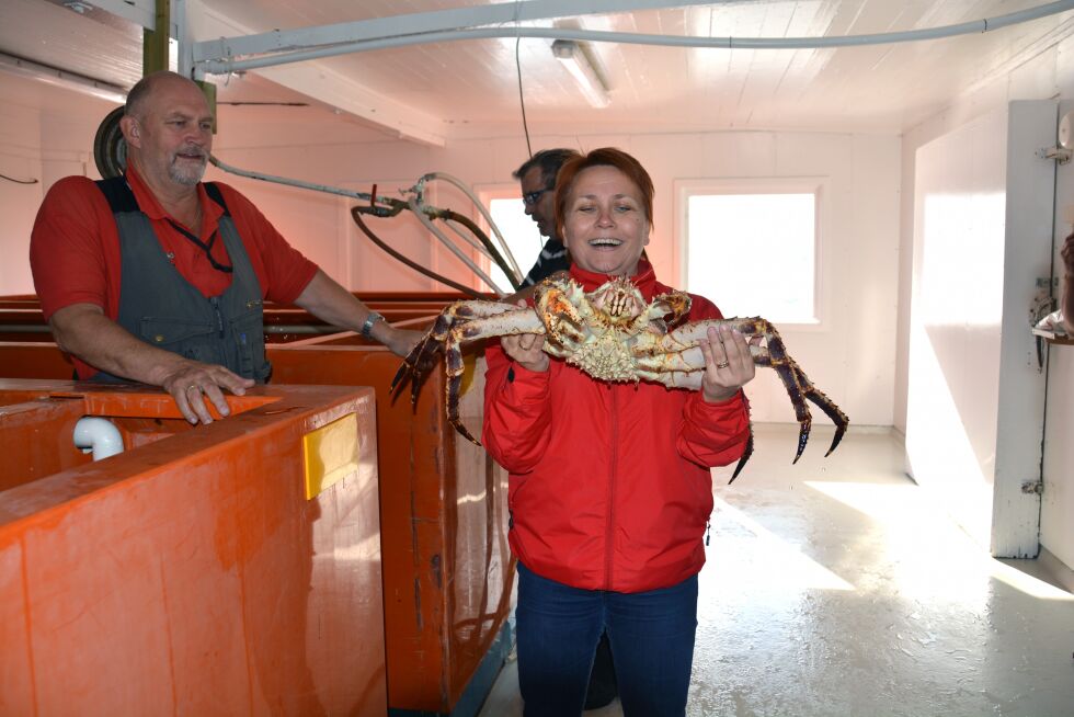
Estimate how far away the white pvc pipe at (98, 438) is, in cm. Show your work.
Opposite edges: (72, 438), (122, 438)
Physical size ≈ 11.5 cm
Size in the image = 122 - 72 = 50 px
Focal length ≈ 780 px
Depth = focal length · physical size / size in the image = 780 · 11.5 / 50 = 179.4 cm
